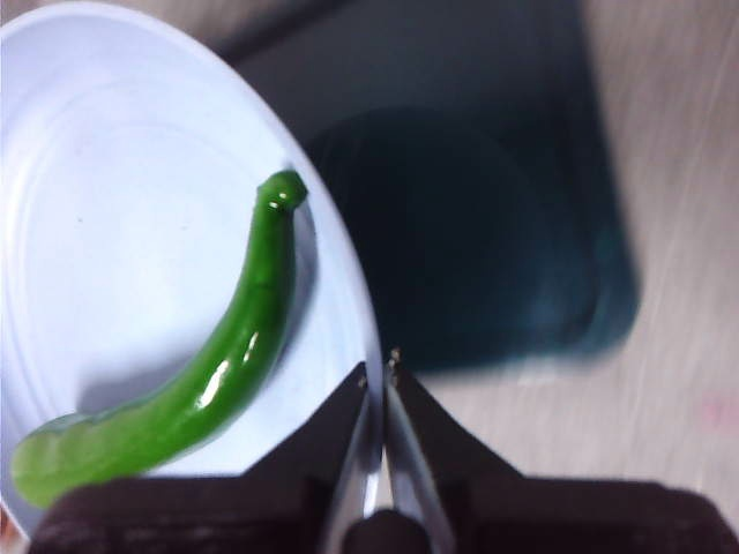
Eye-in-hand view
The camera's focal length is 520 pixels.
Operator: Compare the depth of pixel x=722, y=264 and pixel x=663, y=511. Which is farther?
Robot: Pixel x=722, y=264
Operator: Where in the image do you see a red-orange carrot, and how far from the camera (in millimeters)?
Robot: I can't see the red-orange carrot here.
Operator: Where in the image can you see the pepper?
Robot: x=219, y=375
